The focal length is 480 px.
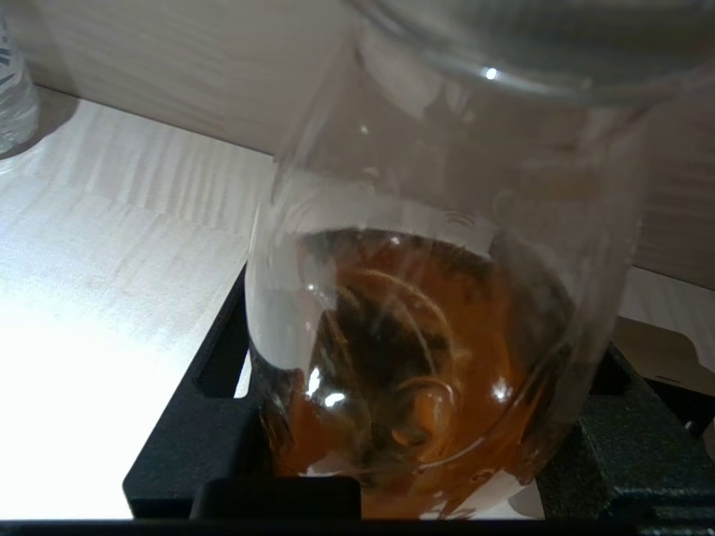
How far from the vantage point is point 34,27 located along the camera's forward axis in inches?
10.65

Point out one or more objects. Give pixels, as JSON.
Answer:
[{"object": "bottle", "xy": [432, 298]}]

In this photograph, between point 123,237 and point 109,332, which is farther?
point 123,237

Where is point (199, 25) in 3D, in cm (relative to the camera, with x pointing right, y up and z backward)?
(-8.4, 12.8, -25.4)

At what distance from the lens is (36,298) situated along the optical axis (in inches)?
9.27

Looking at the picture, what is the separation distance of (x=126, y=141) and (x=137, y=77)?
1.54 inches

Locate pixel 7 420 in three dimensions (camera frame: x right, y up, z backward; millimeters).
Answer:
(-150, -66, -204)

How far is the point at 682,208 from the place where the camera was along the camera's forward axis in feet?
0.951

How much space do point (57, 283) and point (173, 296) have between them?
5.6 centimetres

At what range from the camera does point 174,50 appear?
26.9cm

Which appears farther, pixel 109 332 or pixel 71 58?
pixel 71 58

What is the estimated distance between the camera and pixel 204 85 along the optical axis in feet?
0.938

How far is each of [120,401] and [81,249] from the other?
88mm

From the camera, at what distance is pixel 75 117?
300mm

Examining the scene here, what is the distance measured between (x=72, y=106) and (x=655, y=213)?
37.3 centimetres

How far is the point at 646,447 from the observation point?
0.075 m

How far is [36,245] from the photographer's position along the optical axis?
0.251m
